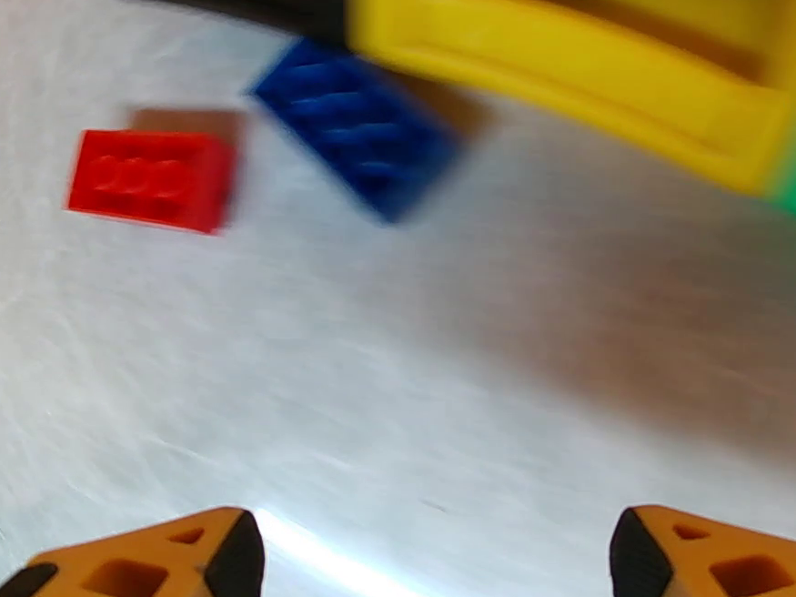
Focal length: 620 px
Prompt: I'm trying to aim at the yellow bin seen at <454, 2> — tell me the sideways and up/down shift.
Response: right: 0.3 inches / up: 2.5 inches

Prompt: Determine whether the blue brick seen at <345, 108> is positioned to the right of the gripper in the frame.
Response: no

Prompt: How far in front of the end effector tip, along its axis, is the blue brick seen at <345, 108>?
Response: 4.8 inches

Prompt: Along the approach axis only, how far from the fingertips to the yellow bin?
Response: 4.1 inches

